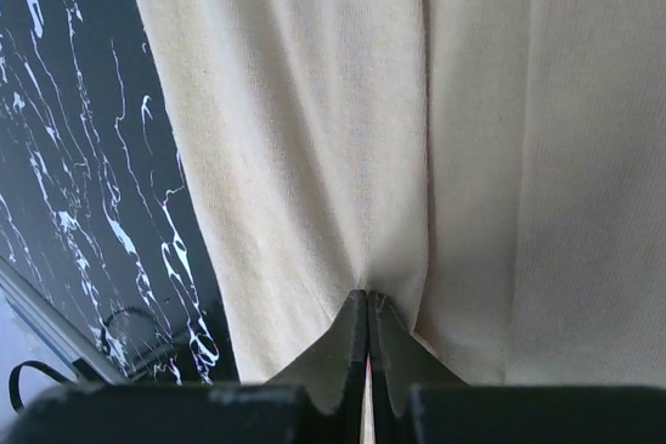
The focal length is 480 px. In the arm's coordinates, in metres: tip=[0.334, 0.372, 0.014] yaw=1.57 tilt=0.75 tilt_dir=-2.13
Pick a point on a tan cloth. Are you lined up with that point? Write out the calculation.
Tan cloth: pixel (504, 130)
Spot straight below the gripper: (372, 298)
Error right in the image: about 0.037 m
Error up in the image: about 0.060 m
Image right, in the arm's axes = (cos(yaw), sin(yaw)) = (cos(1.57), sin(1.57)) = (0.001, 1.000)
Image up, in the arm's axes = (-sin(yaw), cos(yaw)) = (-1.000, 0.001)
Move = error right * image right + error up * image up = 0.037 * (0.001, 1.000) + 0.060 * (-1.000, 0.001) = (-0.060, 0.037) m
New position = tip + move = (0.334, 0.372) + (-0.060, 0.037) = (0.274, 0.409) m
Distance to move = sqrt((-0.060)^2 + 0.037^2) = 0.070 m
Lined up (within 0.02 m)? 0.070 >= 0.02, so no
